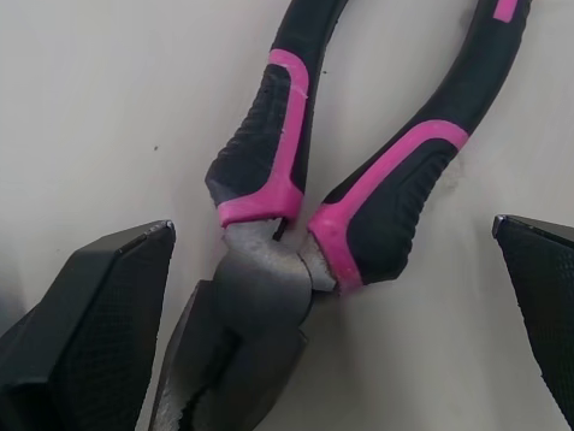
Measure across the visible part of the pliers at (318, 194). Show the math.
True size ≈ 4.5 cm
Edges: (224, 148), (412, 241)
Size in the image = sqrt((412 - 224)^2 + (241 - 148)^2) = 210 px
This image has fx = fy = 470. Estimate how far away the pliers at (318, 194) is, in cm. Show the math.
Depth = focal length * true size / size in the image = 470 * 4.5 / 210 = 10.1 cm
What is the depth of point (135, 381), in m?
0.077
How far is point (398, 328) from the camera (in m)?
0.113
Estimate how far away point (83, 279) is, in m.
0.067
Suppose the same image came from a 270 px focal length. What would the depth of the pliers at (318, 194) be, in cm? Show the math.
Depth = focal length * true size / size in the image = 270 * 4.5 / 210 = 5.8 cm
